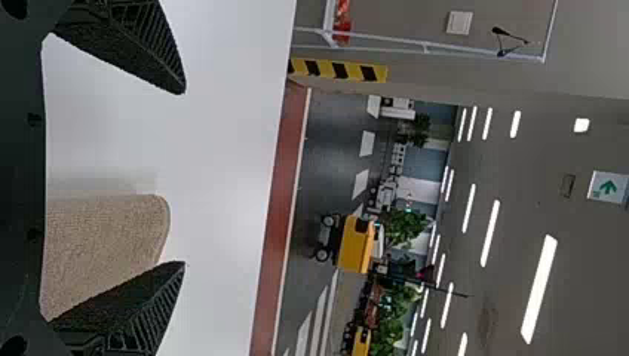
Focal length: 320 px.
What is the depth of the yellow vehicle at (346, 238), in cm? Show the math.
Real size: about 73.5 cm
Endpoints: (340, 267), (352, 215)
Size in pixels = sqrt((352 - 340)^2 + (267 - 215)^2) = 53 px
Depth = focal length * real size / size in pixels = 320 * 73.5 / 53 = 443.8 cm
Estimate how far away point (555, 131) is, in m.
4.014
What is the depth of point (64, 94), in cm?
22.6
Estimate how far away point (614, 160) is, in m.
2.726
